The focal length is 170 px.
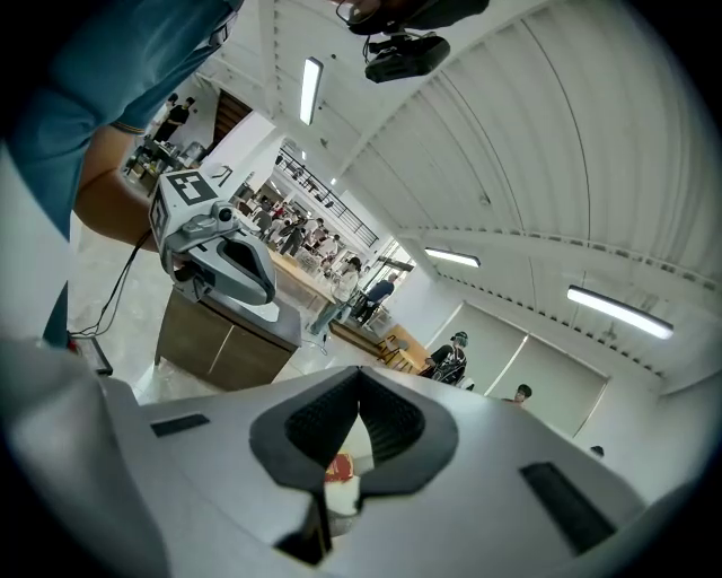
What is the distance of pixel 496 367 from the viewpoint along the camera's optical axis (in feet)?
8.648

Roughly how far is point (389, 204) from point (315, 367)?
10.789 feet

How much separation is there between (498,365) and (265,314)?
3924 mm

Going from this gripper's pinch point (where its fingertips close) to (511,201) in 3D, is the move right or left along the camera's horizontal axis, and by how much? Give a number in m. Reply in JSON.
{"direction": "right", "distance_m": 1.537}

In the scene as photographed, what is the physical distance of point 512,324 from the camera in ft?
8.854

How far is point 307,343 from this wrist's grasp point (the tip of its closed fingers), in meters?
2.684

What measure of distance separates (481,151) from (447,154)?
386 millimetres

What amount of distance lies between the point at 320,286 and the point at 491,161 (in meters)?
2.854

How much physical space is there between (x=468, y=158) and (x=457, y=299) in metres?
3.399

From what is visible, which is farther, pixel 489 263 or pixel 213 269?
pixel 489 263

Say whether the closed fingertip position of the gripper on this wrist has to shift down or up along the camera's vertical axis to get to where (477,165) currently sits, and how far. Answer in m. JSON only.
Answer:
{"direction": "up", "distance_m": 1.238}

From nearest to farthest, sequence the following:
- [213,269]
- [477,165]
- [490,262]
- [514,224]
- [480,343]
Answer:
[213,269]
[477,165]
[514,224]
[490,262]
[480,343]

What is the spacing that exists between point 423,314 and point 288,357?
4.166 metres

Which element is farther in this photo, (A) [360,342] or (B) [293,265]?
(A) [360,342]

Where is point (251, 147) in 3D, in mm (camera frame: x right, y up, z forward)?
(-2469, 3078, 2755)

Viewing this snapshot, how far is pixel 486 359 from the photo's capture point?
2.869 metres

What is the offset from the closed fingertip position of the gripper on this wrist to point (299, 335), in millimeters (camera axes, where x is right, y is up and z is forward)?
(-403, -274, 947)

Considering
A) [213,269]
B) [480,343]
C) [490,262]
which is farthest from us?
[480,343]

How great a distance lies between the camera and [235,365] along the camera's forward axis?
0.874 m

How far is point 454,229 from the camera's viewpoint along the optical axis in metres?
2.488

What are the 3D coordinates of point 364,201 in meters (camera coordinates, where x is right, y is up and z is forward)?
(0.061, 1.851, 3.515)

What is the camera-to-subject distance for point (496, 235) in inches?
71.24

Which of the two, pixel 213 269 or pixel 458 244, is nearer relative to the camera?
pixel 213 269

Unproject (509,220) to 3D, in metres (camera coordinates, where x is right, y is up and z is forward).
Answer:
(1.686, 0.746, 1.523)

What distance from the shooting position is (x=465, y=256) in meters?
2.302

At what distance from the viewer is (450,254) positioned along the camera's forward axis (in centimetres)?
256.2

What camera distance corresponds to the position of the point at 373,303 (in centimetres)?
498.6
